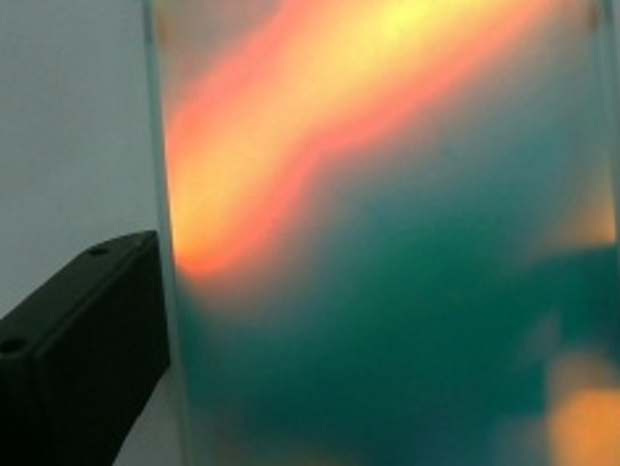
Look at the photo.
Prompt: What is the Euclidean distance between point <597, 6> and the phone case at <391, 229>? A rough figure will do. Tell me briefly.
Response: Roughly 2 inches in a straight line.

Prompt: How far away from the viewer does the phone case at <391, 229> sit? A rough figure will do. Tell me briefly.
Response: Close to 3 inches.

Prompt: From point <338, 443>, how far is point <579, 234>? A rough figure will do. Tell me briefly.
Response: Roughly 2 inches in a straight line.

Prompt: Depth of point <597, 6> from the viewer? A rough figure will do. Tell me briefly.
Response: About 4 inches.

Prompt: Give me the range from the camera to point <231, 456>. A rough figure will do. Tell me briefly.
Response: It's roughly 4 inches from the lens.

